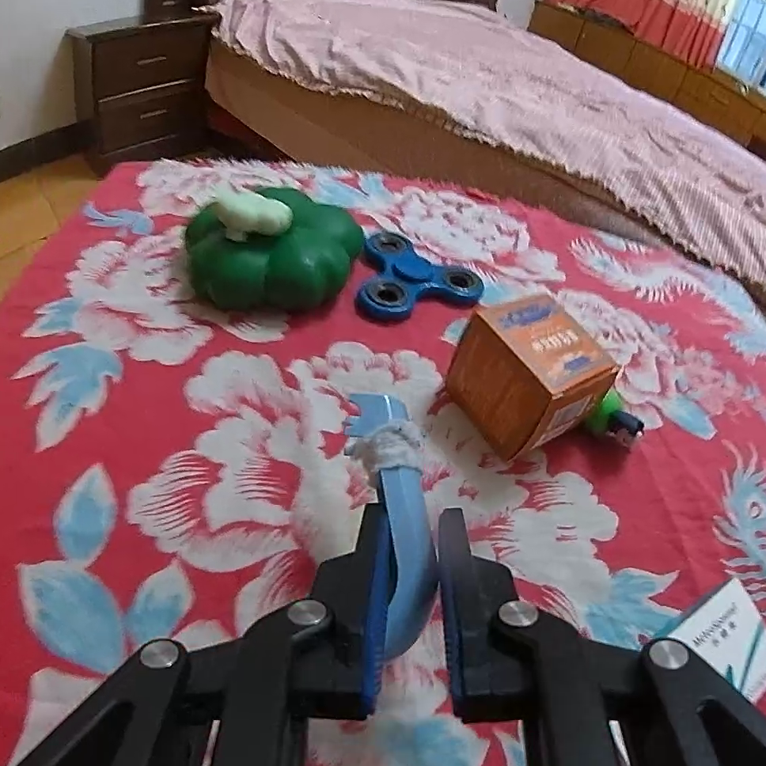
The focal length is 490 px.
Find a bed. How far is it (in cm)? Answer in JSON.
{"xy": [506, 86], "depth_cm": 90.4}
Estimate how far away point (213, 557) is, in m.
0.143
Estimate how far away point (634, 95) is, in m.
1.565
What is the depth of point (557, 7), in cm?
241.1
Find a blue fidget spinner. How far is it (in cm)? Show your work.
Position in the image: (419, 280)
Edges: (374, 274), (481, 294)
Span in pixels = √((481 − 374)² + (294 − 274)²) = 109 px
Real span ≈ 5.8 cm
Depth = focal length × real span ÷ span in pixels = 490 × 5.8 ÷ 109 = 26.1 cm
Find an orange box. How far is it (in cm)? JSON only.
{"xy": [529, 371], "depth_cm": 16.9}
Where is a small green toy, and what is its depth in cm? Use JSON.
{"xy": [612, 419], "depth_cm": 20.1}
